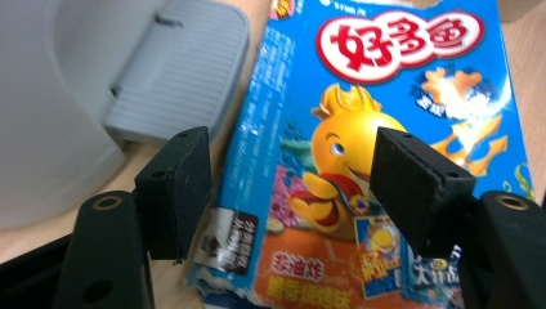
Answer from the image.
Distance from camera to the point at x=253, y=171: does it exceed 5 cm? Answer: yep
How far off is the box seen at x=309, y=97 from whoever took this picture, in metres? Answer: 0.122 m
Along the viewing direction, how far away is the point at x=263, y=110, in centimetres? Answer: 11.6 cm
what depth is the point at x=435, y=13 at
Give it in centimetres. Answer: 14.2 cm
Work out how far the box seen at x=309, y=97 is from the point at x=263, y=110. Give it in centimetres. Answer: 2.2 cm
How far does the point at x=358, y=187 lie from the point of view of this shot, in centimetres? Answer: 10.8 cm
